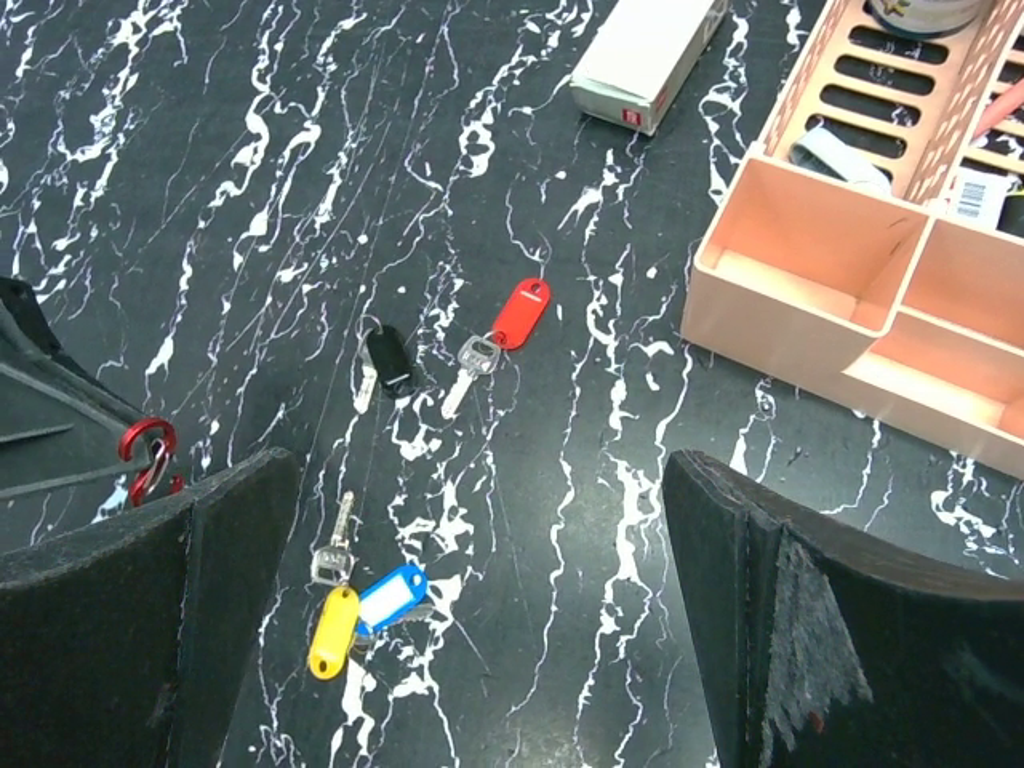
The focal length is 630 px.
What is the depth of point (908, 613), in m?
0.061
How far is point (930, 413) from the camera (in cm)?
29.3
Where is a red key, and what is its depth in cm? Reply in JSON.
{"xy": [524, 308], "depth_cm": 37.8}
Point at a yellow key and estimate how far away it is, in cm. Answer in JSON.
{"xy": [340, 616], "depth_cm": 34.2}
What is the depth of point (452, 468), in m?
0.361
